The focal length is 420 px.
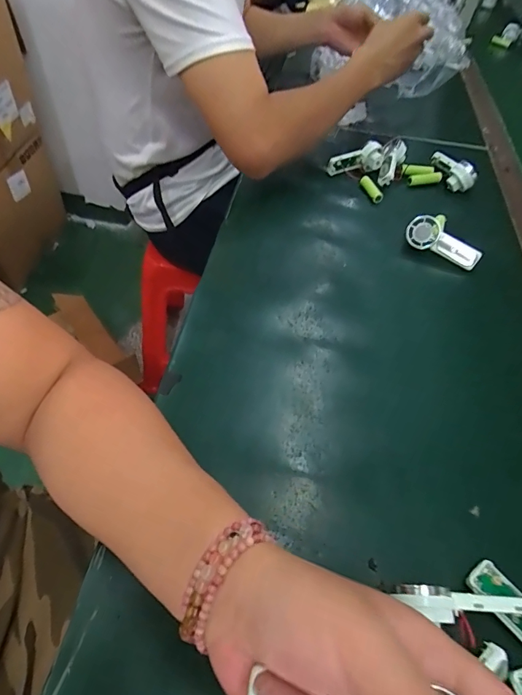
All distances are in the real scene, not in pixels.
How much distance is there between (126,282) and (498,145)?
1378 millimetres

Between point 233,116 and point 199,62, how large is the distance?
0.214ft

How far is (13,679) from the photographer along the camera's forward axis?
33.5cm

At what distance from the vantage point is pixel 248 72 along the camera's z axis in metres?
0.503

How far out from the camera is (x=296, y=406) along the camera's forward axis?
1.259 ft

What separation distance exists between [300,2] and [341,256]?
1.230m

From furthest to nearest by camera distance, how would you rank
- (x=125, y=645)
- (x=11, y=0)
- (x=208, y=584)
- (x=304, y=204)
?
(x=11, y=0) > (x=304, y=204) > (x=125, y=645) > (x=208, y=584)

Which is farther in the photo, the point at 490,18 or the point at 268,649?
the point at 490,18

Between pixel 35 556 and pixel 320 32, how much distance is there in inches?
36.53

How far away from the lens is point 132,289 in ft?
5.696

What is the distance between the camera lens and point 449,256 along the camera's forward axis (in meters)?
0.538

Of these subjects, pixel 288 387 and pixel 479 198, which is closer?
pixel 288 387

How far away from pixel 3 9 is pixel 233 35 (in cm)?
109.4

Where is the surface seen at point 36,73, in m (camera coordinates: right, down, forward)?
(-0.741, -0.901, 1.384)

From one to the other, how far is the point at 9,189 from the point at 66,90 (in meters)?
0.375

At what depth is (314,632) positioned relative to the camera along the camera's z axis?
0.510ft

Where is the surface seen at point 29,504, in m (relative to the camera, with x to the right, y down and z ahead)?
(-0.249, 0.169, 0.430)

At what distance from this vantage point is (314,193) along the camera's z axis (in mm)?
632

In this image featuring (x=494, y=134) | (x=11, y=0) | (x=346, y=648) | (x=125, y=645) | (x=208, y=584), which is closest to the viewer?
(x=346, y=648)

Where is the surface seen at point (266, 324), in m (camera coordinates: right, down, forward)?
(0.006, -0.024, 0.448)

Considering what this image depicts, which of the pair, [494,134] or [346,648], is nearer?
[346,648]

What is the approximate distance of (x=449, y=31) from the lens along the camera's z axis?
0.828 metres

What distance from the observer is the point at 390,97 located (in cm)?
85.6
